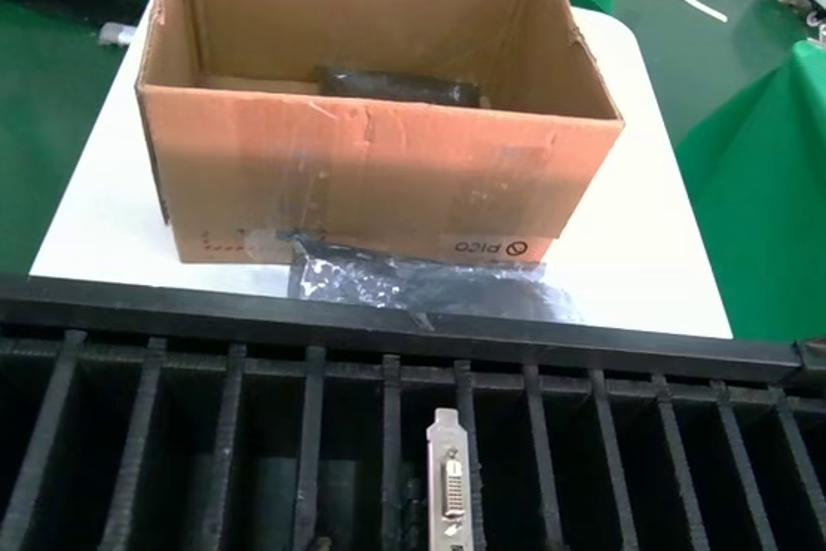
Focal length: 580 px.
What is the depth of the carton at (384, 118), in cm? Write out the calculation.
Physical span ≈ 30.8 cm
Opposite edges: (143, 118), (618, 118)
Span in the image = 618 - 143 = 475 px
Depth = focal length · physical span / span in the image = 580 · 30.8 / 475 = 37.6 cm
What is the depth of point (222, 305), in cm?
26.5
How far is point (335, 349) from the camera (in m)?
0.285
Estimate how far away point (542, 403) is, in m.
0.321
